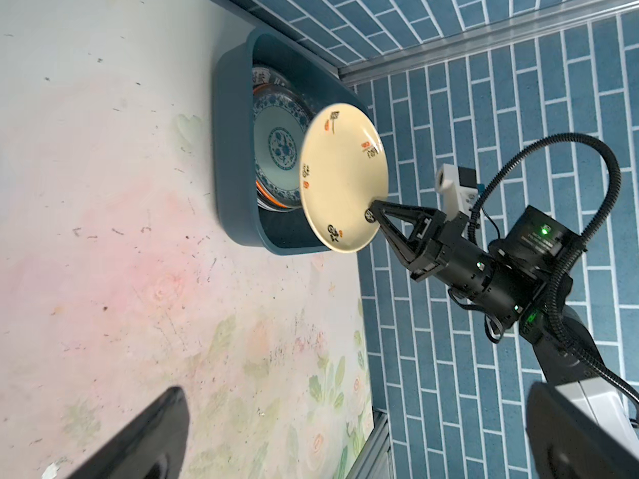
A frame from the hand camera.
For alignment with the blue-patterned plate at <282, 115>, would you move the gripper left or right? -> left
For alignment with the cream-yellow plate at <343, 157>, would you move the gripper left or right? -> left
What is the depth value of the cream-yellow plate at <343, 157>? -> 39.0 centimeters
Along the viewing direction, how far away is the blue-patterned plate at <282, 115>? -> 45.8 centimeters
